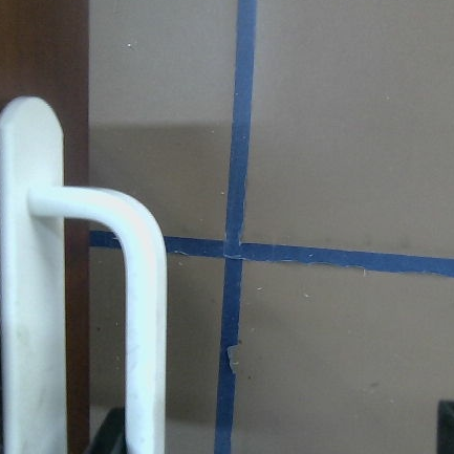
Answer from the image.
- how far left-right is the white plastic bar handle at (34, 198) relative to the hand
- left: 2.5 in
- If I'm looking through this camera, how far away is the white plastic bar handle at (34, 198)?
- 4.7 in
